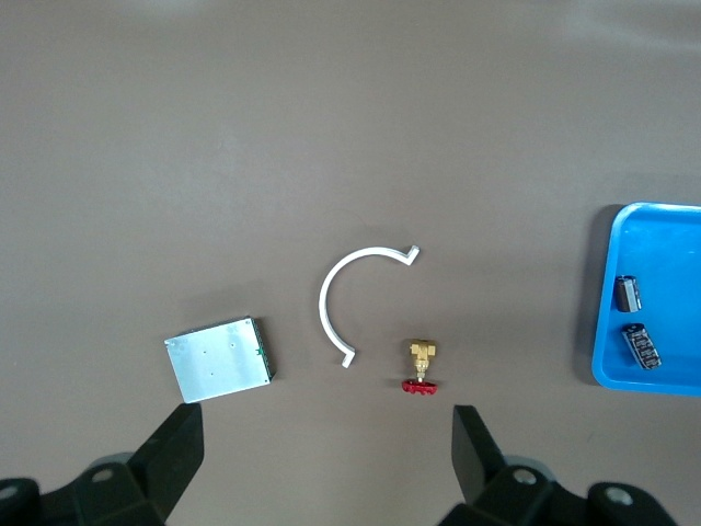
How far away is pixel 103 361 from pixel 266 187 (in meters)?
0.365

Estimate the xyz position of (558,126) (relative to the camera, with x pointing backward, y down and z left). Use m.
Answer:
(-0.585, -0.196, -0.283)

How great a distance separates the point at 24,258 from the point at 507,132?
72.7 centimetres

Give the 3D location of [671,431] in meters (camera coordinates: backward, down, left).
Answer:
(-0.633, 0.246, -0.478)

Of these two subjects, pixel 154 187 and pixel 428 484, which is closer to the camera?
pixel 154 187

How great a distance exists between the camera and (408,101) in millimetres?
587

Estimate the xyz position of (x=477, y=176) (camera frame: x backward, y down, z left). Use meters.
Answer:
(-0.596, -0.128, -0.173)

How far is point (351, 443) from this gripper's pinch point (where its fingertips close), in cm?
52.6

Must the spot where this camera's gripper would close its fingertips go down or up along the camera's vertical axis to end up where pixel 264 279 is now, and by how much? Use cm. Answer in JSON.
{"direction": "up", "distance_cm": 4.4}

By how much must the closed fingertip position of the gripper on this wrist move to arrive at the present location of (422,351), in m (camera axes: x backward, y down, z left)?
(-0.437, 0.056, -0.107)

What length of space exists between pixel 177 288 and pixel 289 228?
19.0 cm

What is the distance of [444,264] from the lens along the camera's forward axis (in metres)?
0.612

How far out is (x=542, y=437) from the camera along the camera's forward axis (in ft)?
2.094

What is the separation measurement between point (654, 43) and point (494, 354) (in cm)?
47.8

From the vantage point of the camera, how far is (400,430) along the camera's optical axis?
2.109ft

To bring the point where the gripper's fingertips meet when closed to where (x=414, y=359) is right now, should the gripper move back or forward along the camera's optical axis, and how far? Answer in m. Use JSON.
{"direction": "forward", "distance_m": 0.445}

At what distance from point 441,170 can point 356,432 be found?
0.408 meters

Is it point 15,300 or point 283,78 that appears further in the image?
point 15,300

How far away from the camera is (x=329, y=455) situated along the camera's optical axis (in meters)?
0.651

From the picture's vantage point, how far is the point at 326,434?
25.49 inches

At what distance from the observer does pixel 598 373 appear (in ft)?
1.941

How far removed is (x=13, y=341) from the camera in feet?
2.107

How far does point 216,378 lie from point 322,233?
0.256m

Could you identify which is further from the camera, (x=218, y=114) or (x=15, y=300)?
(x=15, y=300)

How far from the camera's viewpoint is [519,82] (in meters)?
0.580
